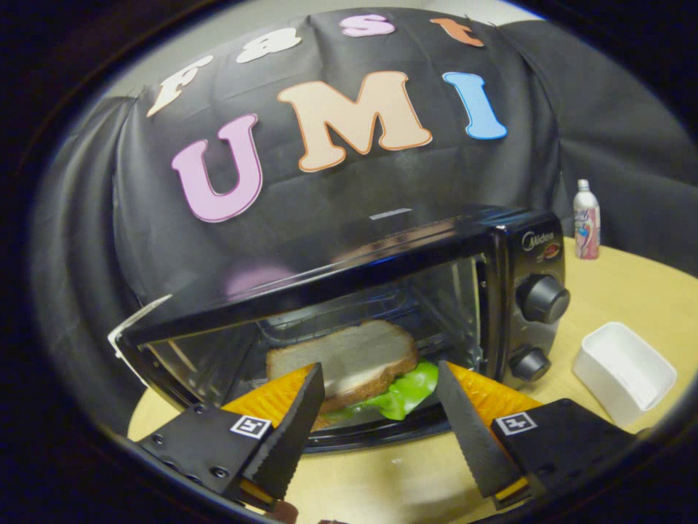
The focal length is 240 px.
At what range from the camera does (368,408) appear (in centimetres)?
12.6

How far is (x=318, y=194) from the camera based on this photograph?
0.570 meters

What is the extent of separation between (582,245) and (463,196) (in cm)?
36.6

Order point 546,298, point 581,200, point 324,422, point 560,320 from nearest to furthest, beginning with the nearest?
point 546,298
point 324,422
point 560,320
point 581,200

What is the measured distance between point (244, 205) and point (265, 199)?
0.060m

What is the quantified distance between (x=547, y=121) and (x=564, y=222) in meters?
0.496

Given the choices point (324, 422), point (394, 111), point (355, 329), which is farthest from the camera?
point (394, 111)

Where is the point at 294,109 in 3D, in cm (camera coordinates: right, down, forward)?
(-16.1, -45.3, 48.8)

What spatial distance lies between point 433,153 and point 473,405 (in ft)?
2.143

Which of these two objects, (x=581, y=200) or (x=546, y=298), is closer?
(x=546, y=298)

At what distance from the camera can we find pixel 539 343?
11.8 cm

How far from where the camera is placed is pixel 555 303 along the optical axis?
0.093 m

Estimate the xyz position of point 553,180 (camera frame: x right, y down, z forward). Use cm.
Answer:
(73.9, -37.1, 58.9)

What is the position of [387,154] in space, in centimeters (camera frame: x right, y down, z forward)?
(8.7, -31.6, 54.9)

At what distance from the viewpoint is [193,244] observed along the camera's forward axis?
587 mm

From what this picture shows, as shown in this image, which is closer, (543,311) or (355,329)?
(543,311)

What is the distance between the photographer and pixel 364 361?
0.141 m

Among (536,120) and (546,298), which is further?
(536,120)

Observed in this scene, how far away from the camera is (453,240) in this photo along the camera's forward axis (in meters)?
0.100

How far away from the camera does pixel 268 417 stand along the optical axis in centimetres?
7.5

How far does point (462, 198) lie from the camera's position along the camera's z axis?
0.597 meters

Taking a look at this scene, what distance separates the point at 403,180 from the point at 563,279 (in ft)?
1.745
